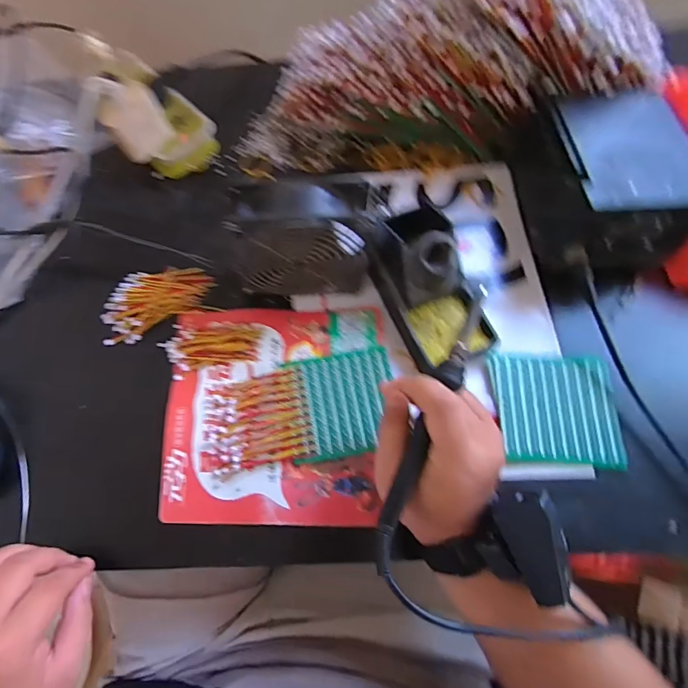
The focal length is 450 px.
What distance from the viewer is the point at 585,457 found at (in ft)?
1.37

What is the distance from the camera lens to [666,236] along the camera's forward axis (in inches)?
17.83

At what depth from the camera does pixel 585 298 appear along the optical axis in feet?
1.47

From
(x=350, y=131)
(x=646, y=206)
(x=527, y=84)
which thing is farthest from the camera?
(x=350, y=131)

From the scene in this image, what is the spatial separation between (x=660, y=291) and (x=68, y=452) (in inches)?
25.16

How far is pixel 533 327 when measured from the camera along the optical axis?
473mm

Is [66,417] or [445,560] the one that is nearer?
[445,560]

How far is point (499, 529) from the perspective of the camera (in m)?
0.30

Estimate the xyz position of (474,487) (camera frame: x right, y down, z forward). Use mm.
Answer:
(79, 92, 298)

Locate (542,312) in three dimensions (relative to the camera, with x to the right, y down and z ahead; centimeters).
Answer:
(18.7, -2.9, 47.8)

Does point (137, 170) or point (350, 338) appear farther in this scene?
point (137, 170)

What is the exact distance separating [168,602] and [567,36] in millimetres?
637

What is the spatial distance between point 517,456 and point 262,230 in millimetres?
286

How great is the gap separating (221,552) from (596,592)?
1.807 feet

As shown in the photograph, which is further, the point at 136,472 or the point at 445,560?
the point at 136,472

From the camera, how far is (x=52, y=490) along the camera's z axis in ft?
1.41

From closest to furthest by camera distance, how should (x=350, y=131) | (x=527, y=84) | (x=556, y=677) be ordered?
(x=556, y=677)
(x=527, y=84)
(x=350, y=131)

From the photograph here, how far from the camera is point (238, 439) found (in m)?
0.38

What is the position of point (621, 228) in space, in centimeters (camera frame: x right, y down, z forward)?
(23.5, -10.0, 44.0)

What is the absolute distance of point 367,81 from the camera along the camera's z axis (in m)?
0.48

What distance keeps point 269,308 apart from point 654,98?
40.7cm

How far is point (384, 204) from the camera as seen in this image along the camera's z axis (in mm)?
496

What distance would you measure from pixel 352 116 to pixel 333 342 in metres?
0.27
